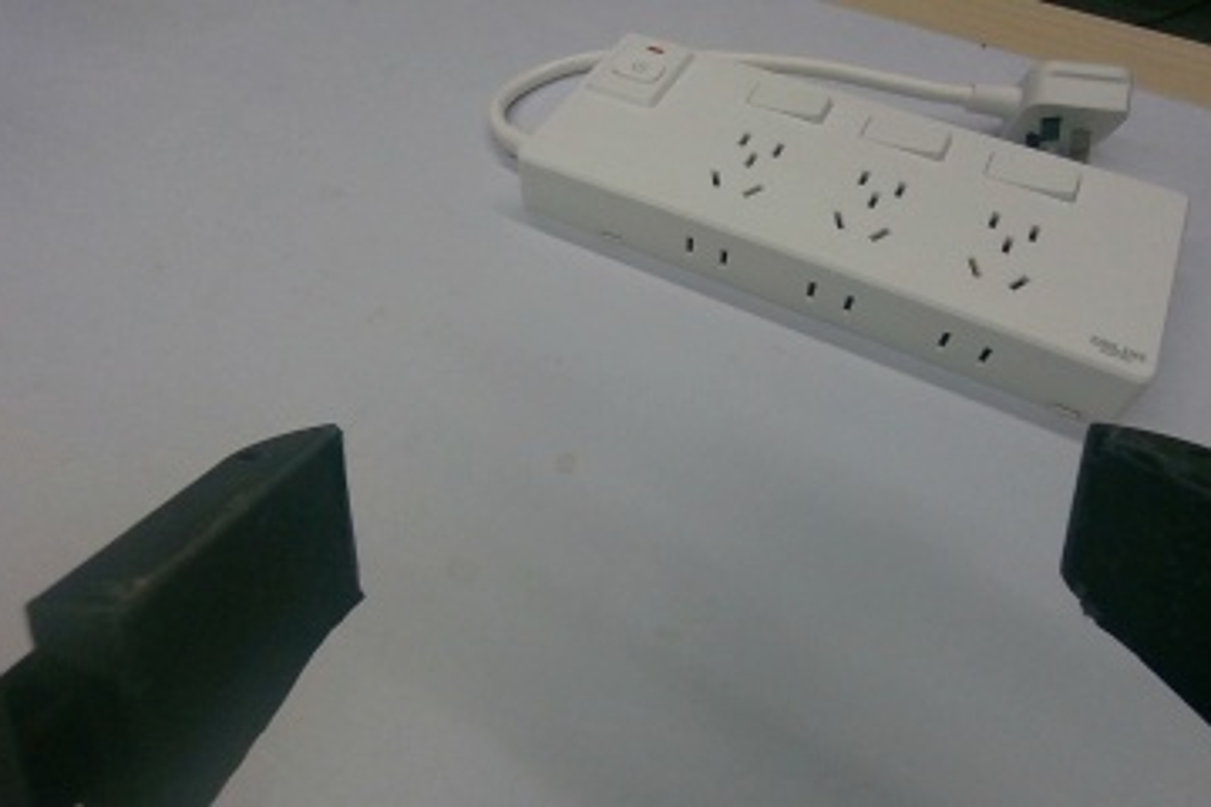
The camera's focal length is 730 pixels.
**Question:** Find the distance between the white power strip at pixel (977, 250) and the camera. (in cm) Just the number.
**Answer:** 22.8

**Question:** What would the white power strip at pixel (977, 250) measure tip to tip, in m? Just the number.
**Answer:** 0.211

